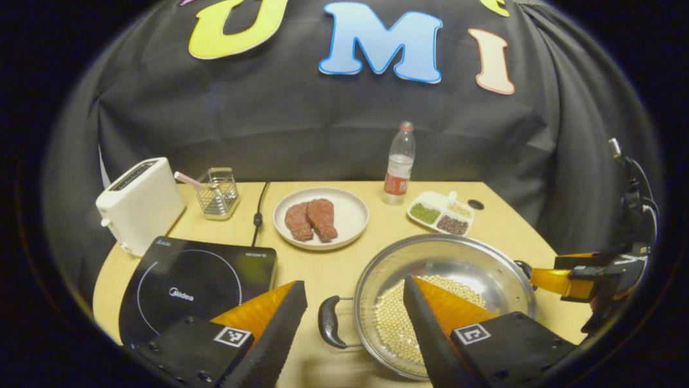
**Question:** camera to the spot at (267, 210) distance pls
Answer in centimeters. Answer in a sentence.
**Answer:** I'd say 50.0 cm.

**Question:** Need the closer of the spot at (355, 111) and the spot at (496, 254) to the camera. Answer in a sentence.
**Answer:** The spot at (496, 254) is closer to the camera.

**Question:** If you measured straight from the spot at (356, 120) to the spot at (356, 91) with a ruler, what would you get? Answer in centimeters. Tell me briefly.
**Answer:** Approximately 9.6 cm.

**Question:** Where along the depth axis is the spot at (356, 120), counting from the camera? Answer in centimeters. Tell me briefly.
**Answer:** Roughly 55.7 cm from the viewpoint.

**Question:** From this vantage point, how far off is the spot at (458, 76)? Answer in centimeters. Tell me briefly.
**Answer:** Looks like 47.5 cm.

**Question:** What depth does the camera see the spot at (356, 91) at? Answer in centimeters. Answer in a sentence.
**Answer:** The depth is 51.2 cm.

